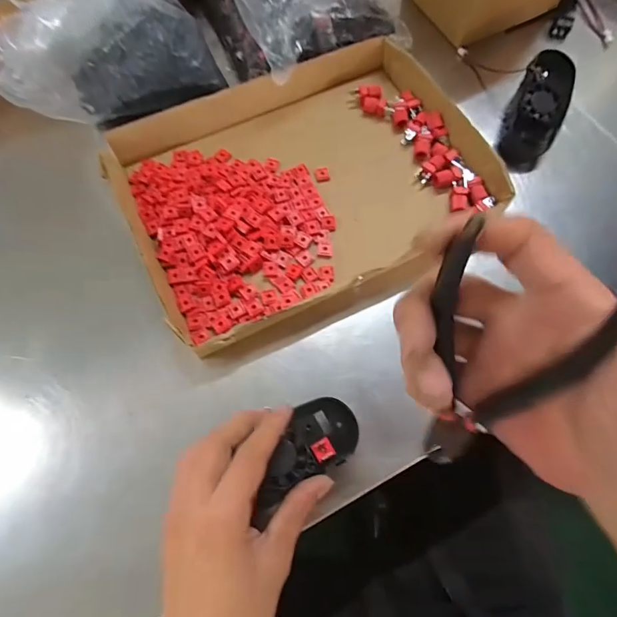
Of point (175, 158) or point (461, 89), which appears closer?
point (175, 158)

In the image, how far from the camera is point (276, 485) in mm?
264

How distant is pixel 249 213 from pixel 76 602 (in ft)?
2.250

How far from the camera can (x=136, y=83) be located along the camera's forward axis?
1.292 feet

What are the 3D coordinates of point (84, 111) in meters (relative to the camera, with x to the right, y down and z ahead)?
(-0.233, -0.204, 0.412)

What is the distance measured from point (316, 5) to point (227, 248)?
270 millimetres

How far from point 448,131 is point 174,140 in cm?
27.4

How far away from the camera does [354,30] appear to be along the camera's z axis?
0.427 m

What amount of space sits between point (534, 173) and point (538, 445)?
1.083ft

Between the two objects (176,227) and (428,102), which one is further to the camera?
(428,102)

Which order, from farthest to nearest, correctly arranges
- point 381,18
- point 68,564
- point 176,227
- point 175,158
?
point 68,564 > point 381,18 > point 175,158 > point 176,227

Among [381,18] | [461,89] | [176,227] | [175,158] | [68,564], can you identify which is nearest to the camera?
[176,227]

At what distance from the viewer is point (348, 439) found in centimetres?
28.1

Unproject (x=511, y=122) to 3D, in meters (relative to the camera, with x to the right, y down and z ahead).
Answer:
(0.200, -0.183, 0.391)

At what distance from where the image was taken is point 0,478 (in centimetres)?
55.1

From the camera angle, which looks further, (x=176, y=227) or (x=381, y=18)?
(x=381, y=18)

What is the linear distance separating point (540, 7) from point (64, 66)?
0.518 m

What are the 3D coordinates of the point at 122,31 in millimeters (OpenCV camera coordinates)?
(-179, -266, 382)

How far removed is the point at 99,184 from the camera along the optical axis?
2.068 feet

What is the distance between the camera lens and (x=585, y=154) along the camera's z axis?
40.4 centimetres

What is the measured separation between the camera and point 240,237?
0.354 metres

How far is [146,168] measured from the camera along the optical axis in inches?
15.45

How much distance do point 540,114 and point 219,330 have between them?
14.72 inches
